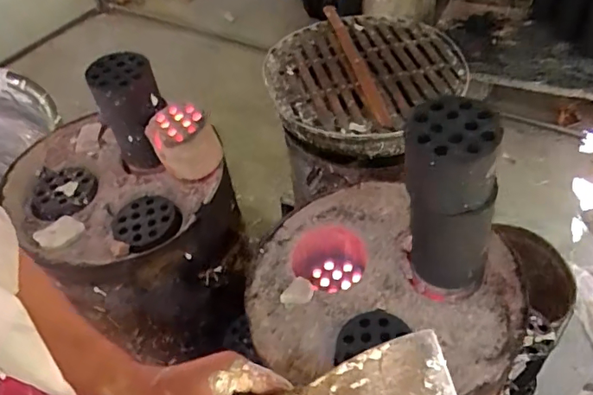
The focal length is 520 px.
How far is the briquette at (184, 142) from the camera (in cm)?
85.8
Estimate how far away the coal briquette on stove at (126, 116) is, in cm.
86.7
